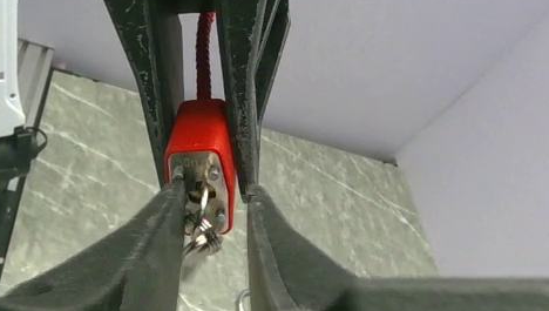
more distant of point 61,24 / point 81,244 ... point 61,24
which farther point 196,171 vs point 347,259 ... point 347,259
Distance (point 460,301, point 99,297) (centimetres) ... 4.9
